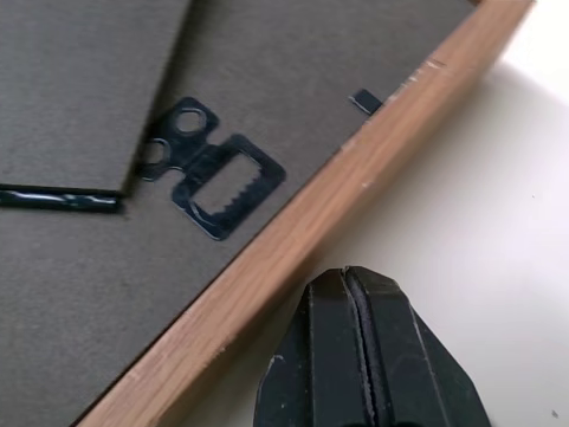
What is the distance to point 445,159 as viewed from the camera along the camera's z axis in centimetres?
11.9

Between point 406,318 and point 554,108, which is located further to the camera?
point 554,108

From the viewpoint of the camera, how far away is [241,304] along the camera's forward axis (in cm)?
8.0

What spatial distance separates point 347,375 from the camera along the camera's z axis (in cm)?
6.1

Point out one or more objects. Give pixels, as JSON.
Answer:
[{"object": "hanger clip", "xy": [212, 175]}]

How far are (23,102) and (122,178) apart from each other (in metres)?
0.031

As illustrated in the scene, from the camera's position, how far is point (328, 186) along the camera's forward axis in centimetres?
8.9

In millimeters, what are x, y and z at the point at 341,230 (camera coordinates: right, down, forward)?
(12, 3, 95)

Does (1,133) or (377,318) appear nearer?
(377,318)

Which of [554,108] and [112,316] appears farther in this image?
[554,108]

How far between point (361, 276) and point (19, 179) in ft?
0.232

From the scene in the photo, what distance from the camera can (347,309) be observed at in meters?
0.071

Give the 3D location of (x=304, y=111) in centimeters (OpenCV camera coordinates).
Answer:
(0.4, -2.2, 10.0)

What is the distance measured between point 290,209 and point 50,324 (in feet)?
0.157

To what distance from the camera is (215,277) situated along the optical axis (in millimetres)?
83

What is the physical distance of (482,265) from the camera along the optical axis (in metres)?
0.104

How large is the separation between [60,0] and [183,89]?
0.039 meters

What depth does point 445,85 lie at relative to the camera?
99 millimetres
